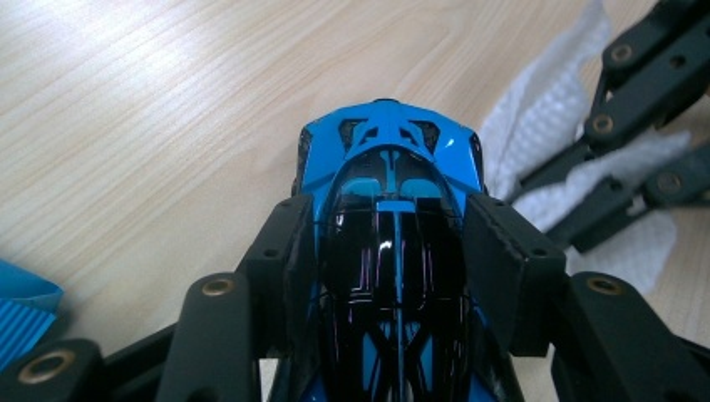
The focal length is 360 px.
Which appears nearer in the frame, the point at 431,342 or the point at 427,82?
the point at 431,342

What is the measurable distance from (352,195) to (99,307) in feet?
0.328

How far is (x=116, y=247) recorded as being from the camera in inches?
5.42

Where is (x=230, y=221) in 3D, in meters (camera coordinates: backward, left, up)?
(-0.143, 0.049, -0.008)

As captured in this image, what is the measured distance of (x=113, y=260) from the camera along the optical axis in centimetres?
13.5

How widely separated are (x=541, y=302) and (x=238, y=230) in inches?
4.34

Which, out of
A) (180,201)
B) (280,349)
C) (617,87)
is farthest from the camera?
(180,201)

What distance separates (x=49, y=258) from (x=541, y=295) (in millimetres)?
164

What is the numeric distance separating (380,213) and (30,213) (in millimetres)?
145

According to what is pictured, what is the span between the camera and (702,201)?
0.329 feet

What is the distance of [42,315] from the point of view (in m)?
0.093

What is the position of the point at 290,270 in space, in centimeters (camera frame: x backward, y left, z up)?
(-7.0, 1.3, -1.3)

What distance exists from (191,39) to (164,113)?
5.3 centimetres

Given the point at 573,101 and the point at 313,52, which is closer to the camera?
the point at 573,101

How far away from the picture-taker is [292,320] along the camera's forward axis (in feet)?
0.235

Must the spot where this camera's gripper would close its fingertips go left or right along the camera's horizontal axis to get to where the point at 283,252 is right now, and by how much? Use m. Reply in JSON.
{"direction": "left", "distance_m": 0.023}

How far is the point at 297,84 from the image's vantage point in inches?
7.09

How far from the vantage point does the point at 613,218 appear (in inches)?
4.14

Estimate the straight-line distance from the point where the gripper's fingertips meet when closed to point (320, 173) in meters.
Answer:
0.026

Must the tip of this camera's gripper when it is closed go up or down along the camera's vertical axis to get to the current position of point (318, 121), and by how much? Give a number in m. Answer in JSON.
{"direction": "up", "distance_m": 0.036}

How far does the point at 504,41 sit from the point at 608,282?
0.173m

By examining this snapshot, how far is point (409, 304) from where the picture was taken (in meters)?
0.084

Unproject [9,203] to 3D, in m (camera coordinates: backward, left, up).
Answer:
(-0.147, 0.141, -0.001)

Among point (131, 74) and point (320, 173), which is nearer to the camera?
point (320, 173)

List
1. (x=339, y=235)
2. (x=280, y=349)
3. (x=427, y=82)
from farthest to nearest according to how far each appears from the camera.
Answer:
(x=427, y=82)
(x=339, y=235)
(x=280, y=349)

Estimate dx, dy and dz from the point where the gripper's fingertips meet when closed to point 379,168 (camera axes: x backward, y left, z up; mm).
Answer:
(-2, 2, 18)

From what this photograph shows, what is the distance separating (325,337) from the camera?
0.084m
